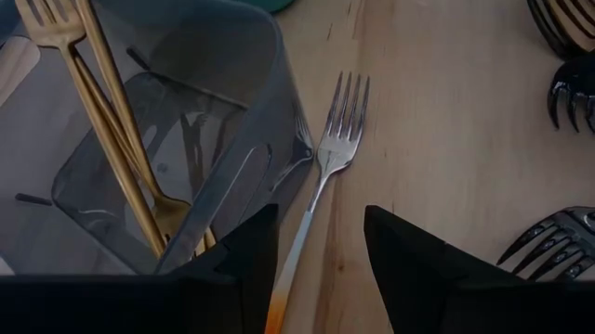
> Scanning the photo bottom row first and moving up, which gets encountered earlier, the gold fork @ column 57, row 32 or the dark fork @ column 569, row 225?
the dark fork
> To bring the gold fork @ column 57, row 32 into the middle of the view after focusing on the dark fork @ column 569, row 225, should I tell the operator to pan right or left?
left
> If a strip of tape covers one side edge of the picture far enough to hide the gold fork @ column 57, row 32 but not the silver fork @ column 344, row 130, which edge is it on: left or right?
left
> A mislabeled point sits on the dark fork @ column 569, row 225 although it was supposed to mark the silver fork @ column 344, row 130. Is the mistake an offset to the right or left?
right
